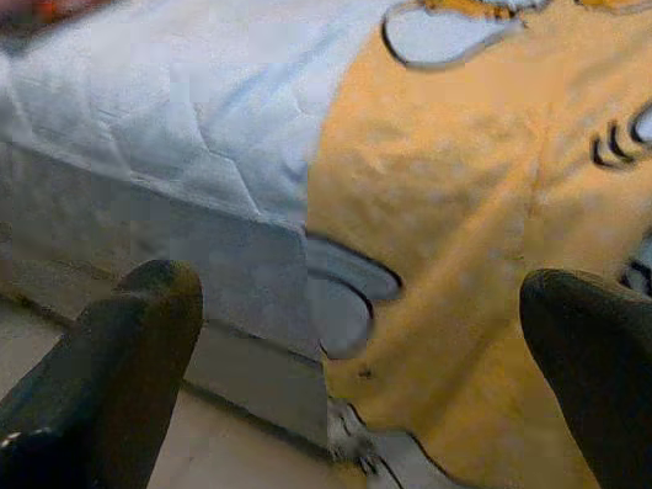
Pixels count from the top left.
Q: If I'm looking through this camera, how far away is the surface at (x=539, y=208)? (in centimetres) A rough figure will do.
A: 30cm
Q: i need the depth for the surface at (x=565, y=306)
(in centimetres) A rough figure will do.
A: 9cm
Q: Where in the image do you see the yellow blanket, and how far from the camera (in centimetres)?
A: (x=475, y=191), 32cm
